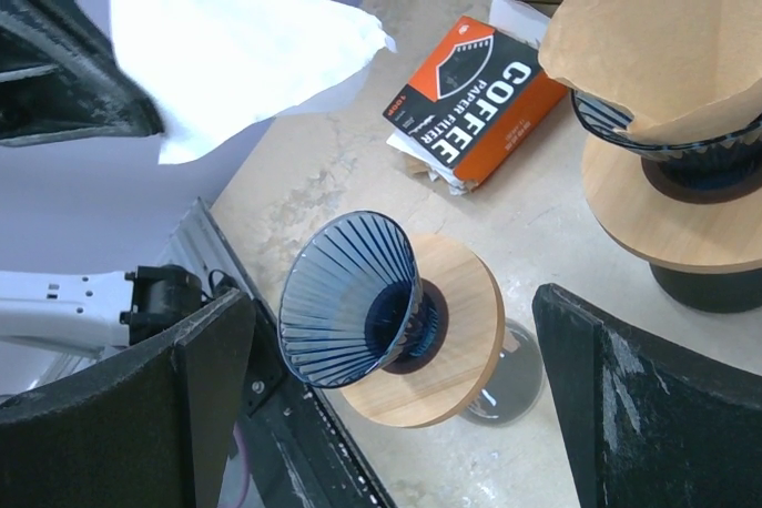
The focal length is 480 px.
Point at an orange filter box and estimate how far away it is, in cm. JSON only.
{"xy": [477, 97], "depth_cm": 44.4}
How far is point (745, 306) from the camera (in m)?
0.309
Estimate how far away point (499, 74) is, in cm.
43.7
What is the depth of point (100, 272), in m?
0.747
